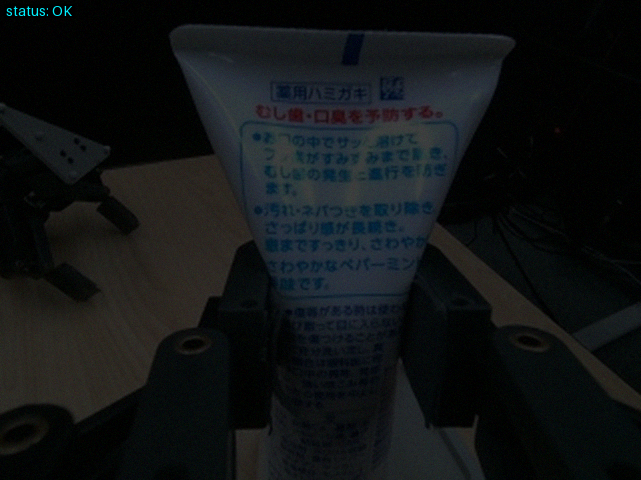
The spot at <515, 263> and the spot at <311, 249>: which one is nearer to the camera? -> spot at <311, 249>
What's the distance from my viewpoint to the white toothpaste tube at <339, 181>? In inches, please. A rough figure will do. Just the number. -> 3
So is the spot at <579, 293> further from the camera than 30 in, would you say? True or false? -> True
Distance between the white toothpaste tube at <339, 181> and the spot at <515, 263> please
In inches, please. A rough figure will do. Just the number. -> 66
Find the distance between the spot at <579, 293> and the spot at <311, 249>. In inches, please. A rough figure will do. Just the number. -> 68
